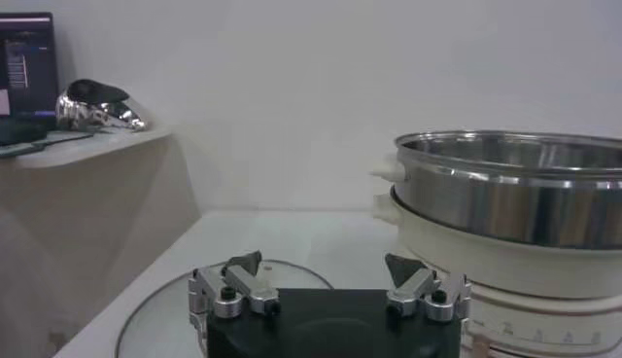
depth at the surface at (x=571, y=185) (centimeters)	27.5
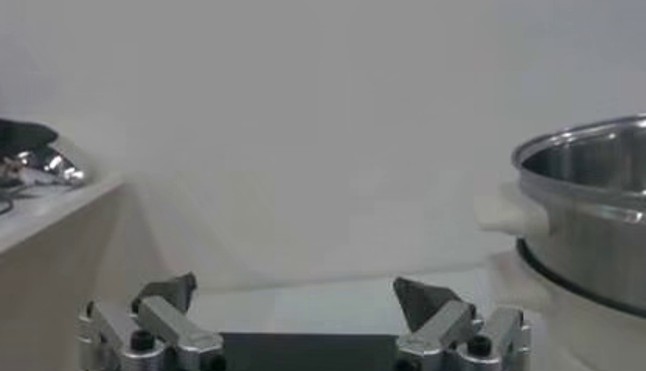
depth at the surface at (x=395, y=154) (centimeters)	73.3
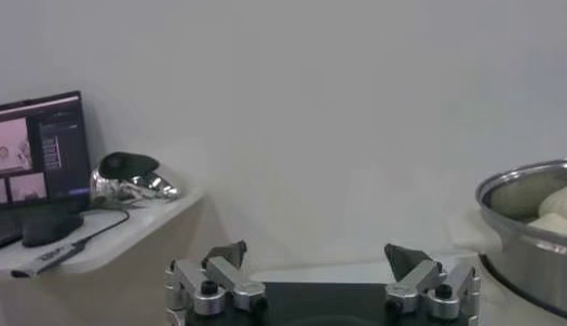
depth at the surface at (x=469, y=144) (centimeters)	66.9
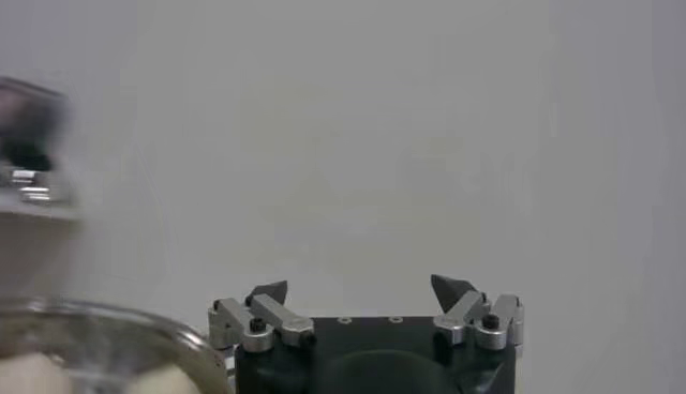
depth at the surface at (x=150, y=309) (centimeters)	70.0
